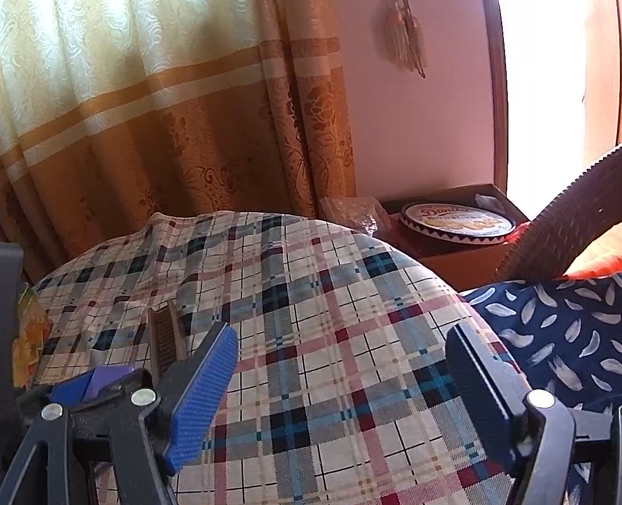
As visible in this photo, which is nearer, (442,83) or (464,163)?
(442,83)

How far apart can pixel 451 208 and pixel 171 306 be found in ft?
2.237

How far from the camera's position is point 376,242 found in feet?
0.910

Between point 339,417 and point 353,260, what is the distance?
5.08 inches

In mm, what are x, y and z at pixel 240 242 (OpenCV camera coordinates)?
(-68, -9, 327)

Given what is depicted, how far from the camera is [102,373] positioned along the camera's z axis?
0.203 metres

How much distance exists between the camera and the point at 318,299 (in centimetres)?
24.2

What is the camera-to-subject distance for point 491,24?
0.672 metres

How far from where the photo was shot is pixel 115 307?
0.297 m

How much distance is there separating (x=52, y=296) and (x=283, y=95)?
0.463m

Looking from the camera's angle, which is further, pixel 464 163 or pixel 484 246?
pixel 464 163

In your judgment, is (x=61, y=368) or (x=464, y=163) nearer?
(x=61, y=368)

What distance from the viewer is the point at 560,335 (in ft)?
0.741

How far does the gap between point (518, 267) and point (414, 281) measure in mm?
166

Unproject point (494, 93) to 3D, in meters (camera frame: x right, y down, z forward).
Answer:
(0.498, -0.437, 0.781)

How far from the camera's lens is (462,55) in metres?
0.705

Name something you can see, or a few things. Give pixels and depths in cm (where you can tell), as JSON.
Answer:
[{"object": "round tin", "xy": [458, 218], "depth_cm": 70.1}, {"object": "comb", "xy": [165, 333], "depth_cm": 23.7}, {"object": "purple block", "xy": [109, 378]}, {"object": "navy patterned cushion", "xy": [618, 355], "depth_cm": 19.0}]

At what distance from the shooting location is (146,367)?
227mm
